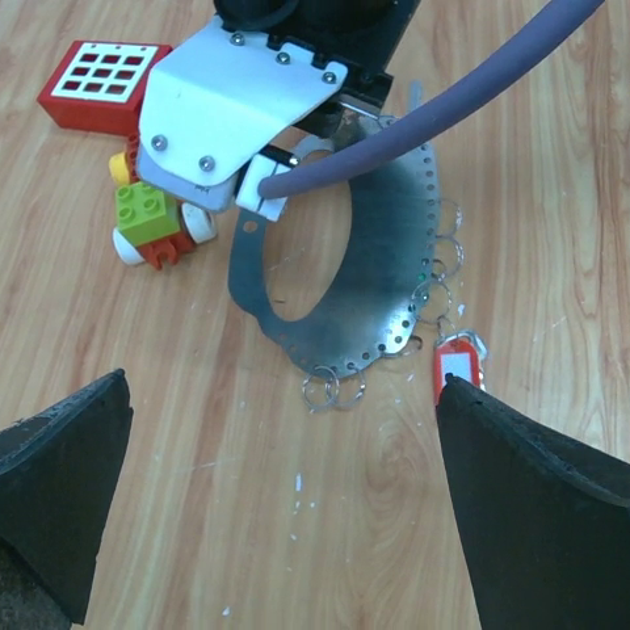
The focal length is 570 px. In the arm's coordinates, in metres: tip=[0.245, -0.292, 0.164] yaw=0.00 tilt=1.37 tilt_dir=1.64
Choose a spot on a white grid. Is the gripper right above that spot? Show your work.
White grid: pixel (106, 66)
Going straight down, the gripper lands at: (381, 489)
Offset right in the image ~ -0.176 m
Offset up in the image ~ 0.309 m
Image right, in the arm's axes = (cos(yaw), sin(yaw)) = (cos(0.00), sin(0.00)) = (1.000, 0.000)
Image up, in the arm's axes = (-sin(yaw), cos(yaw)) = (0.000, 1.000)
Move = offset right * image right + offset up * image up = -0.176 * (1.000, 0.000) + 0.309 * (0.000, 1.000) = (-0.176, 0.309) m
Goal = tip + move = (0.245, -0.292) + (-0.176, 0.309) = (0.069, 0.017) m
Length of the move = sqrt((-0.176)**2 + 0.309**2) = 0.356 m
Lined up (within 0.02 m)? 0.356 >= 0.02, so no
